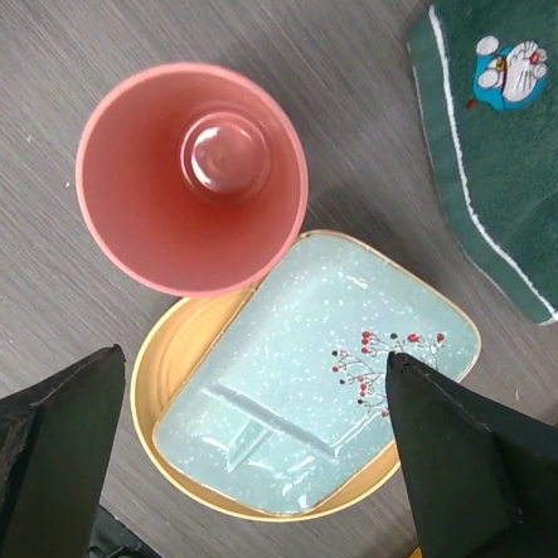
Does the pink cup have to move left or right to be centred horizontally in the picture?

right

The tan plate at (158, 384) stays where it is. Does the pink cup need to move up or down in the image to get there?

down

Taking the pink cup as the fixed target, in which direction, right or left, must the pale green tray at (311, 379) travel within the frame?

left

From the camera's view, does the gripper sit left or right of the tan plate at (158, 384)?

right

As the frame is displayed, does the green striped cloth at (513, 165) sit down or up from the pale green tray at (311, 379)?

up

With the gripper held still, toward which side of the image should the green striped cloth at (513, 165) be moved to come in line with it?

left

